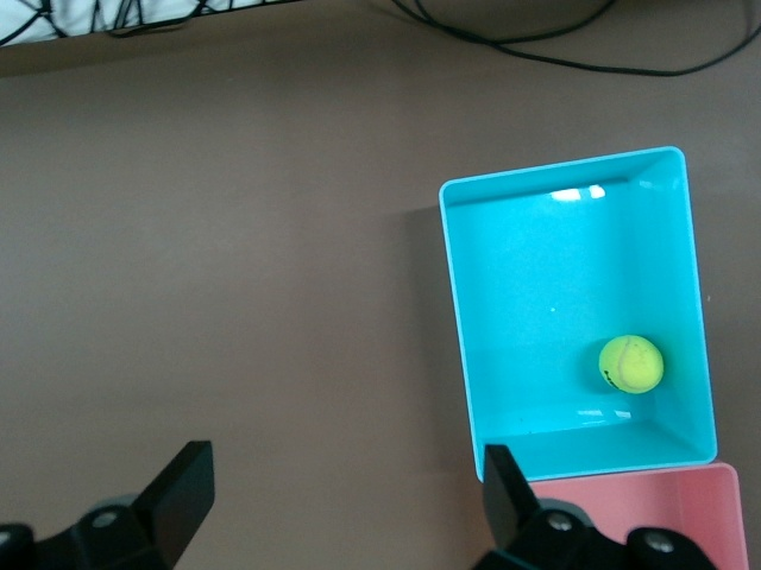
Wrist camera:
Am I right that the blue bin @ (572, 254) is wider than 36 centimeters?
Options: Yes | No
No
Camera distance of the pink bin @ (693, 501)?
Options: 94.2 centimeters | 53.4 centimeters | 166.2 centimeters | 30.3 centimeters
53.4 centimeters
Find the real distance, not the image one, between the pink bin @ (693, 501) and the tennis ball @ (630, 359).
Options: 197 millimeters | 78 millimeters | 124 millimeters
197 millimeters
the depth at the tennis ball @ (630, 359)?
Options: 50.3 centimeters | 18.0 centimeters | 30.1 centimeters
50.3 centimeters
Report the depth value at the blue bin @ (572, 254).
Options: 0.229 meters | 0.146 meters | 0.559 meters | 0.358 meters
0.559 meters
